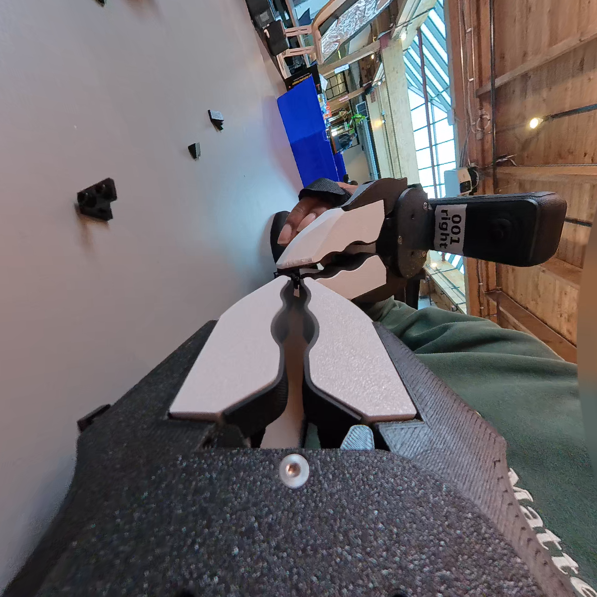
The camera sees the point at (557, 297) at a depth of 357.5 centimetres.
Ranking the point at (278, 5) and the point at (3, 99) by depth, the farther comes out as the point at (278, 5).
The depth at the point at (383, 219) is 18.5 centimetres.
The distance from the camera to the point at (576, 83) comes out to 263.5 centimetres.
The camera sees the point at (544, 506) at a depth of 17.7 centimetres.
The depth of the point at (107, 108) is 11.4 centimetres.
